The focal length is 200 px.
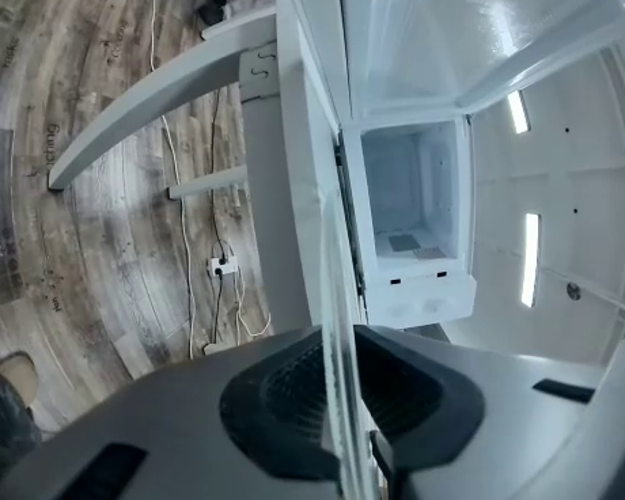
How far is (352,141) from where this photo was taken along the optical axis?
1.029 feet

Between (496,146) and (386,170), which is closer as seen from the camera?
(386,170)

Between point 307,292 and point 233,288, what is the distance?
3.606ft

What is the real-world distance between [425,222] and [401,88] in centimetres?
45.3

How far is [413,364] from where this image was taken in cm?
6.6

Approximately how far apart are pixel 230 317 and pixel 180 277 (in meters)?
0.379

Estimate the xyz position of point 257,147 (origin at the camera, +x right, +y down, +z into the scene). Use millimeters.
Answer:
(-55, -96, 179)

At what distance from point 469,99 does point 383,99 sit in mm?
127

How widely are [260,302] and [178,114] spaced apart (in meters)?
1.194

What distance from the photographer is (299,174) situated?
14.8 cm

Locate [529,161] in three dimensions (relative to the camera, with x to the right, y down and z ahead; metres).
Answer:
(3.282, -1.279, 1.900)

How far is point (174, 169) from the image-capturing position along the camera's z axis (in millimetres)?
810

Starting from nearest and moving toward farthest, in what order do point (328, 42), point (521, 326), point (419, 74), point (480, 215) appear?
point (328, 42), point (419, 74), point (521, 326), point (480, 215)

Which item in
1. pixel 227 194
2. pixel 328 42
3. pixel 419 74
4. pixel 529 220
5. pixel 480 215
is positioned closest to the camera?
pixel 328 42

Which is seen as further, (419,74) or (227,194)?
(227,194)

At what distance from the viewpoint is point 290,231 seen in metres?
0.185

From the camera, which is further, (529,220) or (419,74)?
(529,220)

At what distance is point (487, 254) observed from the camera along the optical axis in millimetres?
3413

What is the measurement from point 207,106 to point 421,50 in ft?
4.263

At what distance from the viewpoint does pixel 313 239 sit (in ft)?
0.507

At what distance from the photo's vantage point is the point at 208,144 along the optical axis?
1020 mm

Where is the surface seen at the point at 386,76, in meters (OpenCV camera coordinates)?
(0.070, -0.173, 0.153)

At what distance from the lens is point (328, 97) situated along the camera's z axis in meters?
0.178
